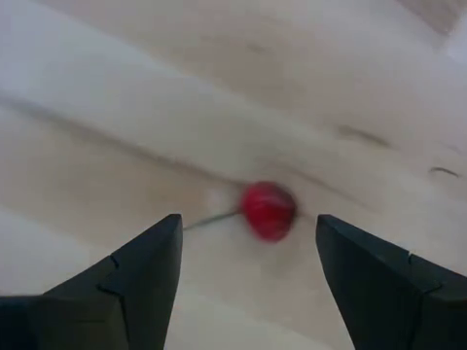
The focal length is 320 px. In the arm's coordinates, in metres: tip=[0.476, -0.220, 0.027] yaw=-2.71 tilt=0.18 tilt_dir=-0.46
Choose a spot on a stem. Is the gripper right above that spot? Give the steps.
Stem: pixel (213, 220)
Going straight down, the gripper lands at: (259, 213)
Error right in the picture ~ -0.020 m
Error up in the picture ~ -0.008 m
Picture right, in the arm's axes = (cos(yaw), sin(yaw)) = (cos(-2.71), sin(-2.71)) = (-0.908, -0.418)
Picture up, in the arm's axes = (-sin(yaw), cos(yaw)) = (0.418, -0.908)
Move = error right * picture right + error up * picture up = -0.020 * (-0.908, -0.418) + (-0.008) * (0.418, -0.908) = (0.015, 0.016) m
Goal = tip + move = (0.476, -0.220) + (0.015, 0.016) = (0.491, -0.204) m
Distance to move = sqrt(0.015**2 + 0.016**2) = 0.022 m
Lined up (within 0.02 m)? 0.022 >= 0.02, so no
